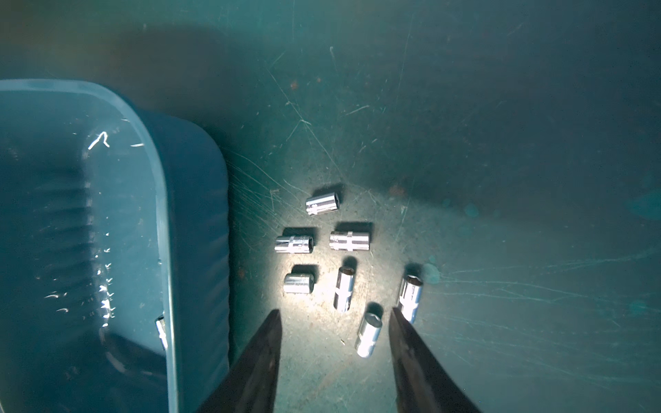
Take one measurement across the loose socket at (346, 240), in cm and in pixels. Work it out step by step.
Real span ≈ 2.6 cm
Opposite edges: (330, 240), (369, 241)
Apparent span = sqrt((369 - 330)^2 + (241 - 240)^2) = 39 px
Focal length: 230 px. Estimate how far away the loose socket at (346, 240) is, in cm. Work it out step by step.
Distance = focal length * real span / apparent span = 230 * 2.6 / 39 = 15.3 cm
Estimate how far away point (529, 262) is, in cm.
13.9
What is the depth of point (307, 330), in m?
0.179
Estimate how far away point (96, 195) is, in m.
0.205
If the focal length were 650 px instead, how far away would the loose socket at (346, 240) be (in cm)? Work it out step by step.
Distance = focal length * real span / apparent span = 650 * 2.6 / 39 = 43.3 cm
